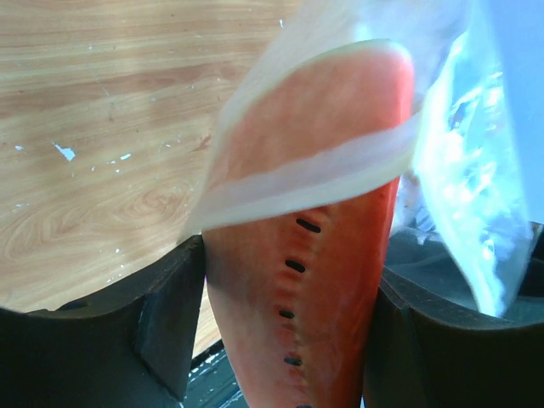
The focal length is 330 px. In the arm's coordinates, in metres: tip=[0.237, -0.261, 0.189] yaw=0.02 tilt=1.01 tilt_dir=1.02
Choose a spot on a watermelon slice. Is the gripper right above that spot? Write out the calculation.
Watermelon slice: pixel (293, 278)
Where the gripper would land: (140, 212)
Gap right in the picture ≈ -0.028 m (measured in the arm's xy plane; from this camera angle, the point appears right of the landing spot)
Gap up in the picture ≈ 0.001 m
Picture right, in the arm's axes = (cos(yaw), sin(yaw)) = (cos(0.02), sin(0.02)) = (1.000, 0.020)
Picture up, in the arm's axes = (-sin(yaw), cos(yaw)) = (-0.020, 1.000)
Move = gap right × picture right + gap up × picture up = -0.028 × (1.000, 0.020) + 0.001 × (-0.020, 1.000) = (-0.028, 0.000) m
Goal = tip + move = (0.237, -0.261) + (-0.028, 0.000) = (0.209, -0.261) m
Distance to move = √((-0.028)² + 0.000²) = 0.028 m
Lined up (within 0.02 m)? 0.028 ≥ 0.02, so no
